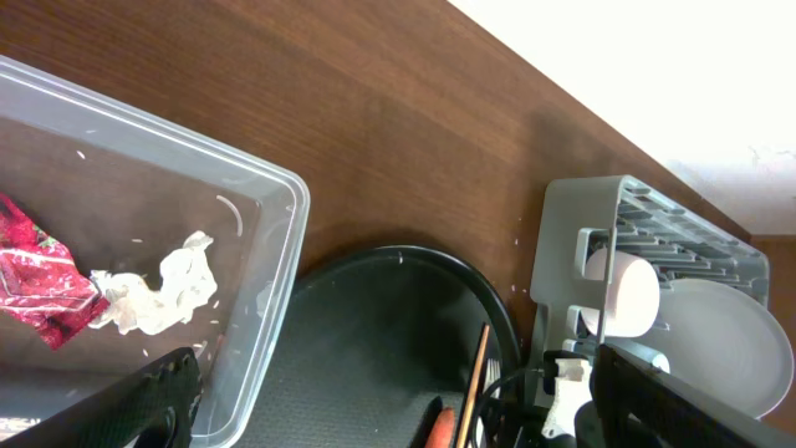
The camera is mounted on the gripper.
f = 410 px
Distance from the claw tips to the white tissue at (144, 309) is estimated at 27.0 cm.
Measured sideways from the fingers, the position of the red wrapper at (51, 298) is 23.3 cm to the left.
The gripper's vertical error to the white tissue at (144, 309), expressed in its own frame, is 11.1 cm down.
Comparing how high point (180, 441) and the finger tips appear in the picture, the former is lower.
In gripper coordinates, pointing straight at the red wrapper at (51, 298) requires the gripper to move down.
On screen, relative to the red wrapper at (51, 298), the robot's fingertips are lower.
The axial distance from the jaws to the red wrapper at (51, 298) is 14.9 cm.
